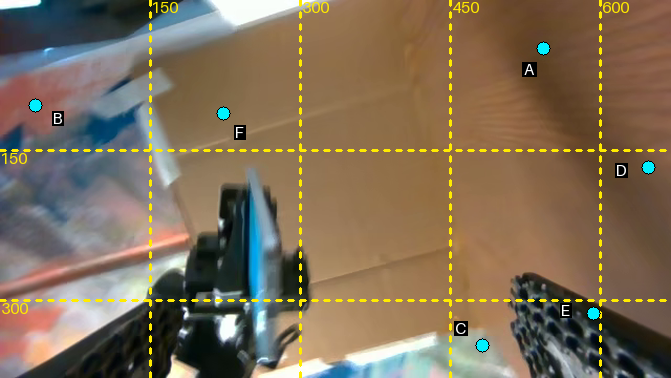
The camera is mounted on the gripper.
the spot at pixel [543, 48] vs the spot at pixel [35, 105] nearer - the spot at pixel [543, 48]
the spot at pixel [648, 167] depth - 22 centimeters
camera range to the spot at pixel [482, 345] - 83 centimeters
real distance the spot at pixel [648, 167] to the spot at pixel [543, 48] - 13 centimeters
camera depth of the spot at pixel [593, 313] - 7 centimeters
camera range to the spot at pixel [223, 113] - 76 centimeters
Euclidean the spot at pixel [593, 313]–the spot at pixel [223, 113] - 78 centimeters
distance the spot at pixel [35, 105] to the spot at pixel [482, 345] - 120 centimeters
